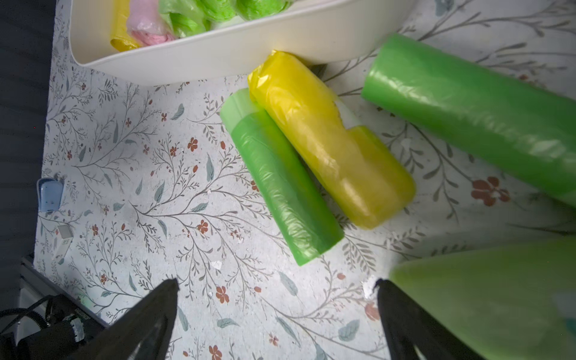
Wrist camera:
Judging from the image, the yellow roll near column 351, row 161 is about 135 mm long.
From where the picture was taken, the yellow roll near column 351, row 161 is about 133 mm away.
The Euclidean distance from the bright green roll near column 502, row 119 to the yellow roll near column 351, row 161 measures 80 mm.
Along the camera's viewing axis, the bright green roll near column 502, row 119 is 109 mm out.
